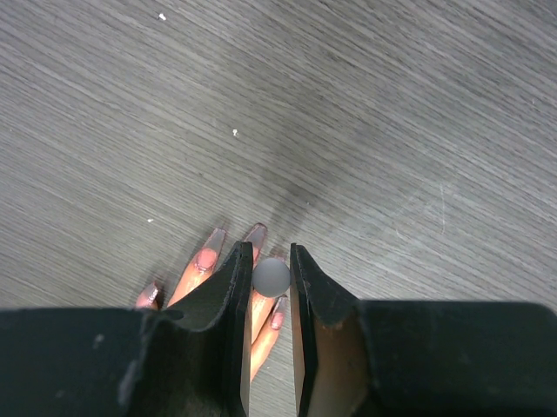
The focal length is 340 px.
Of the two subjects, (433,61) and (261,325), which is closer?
(433,61)

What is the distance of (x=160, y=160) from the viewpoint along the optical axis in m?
0.173

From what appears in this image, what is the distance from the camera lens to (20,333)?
0.106 ft

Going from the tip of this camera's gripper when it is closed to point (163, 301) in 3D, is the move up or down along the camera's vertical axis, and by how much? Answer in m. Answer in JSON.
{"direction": "down", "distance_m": 0.039}

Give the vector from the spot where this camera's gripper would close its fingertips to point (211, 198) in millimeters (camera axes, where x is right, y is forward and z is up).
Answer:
(-32, 28, 24)

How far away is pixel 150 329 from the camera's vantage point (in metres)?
0.035

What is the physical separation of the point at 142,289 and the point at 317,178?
5.28 inches

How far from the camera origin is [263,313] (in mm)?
190

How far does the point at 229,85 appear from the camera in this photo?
151 millimetres

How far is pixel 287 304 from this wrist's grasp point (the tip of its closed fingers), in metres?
0.064

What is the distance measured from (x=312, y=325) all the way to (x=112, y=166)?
153mm

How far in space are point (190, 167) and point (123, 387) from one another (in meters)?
0.150

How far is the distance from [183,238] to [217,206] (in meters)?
0.031

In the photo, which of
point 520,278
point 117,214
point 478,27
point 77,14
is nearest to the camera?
point 478,27

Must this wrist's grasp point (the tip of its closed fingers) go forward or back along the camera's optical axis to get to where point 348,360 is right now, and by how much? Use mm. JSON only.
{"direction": "back", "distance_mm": 105}

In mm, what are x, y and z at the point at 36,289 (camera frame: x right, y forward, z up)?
(-166, 231, -54)

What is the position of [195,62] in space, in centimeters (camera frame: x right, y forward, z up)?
(-3.7, 14.9, 6.5)

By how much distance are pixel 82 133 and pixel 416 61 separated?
0.528 ft

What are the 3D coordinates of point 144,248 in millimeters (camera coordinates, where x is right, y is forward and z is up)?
(-79, 199, -22)

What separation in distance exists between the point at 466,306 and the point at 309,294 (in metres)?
0.055

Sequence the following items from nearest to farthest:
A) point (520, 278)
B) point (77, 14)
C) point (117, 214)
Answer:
point (77, 14) → point (520, 278) → point (117, 214)

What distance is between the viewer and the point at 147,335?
0.035 m

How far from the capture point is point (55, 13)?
5.86 inches

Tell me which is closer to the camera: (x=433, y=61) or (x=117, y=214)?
(x=433, y=61)

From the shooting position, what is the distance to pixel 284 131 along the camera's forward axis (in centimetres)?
15.6

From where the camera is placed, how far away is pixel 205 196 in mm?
178

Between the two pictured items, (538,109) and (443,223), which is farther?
(443,223)
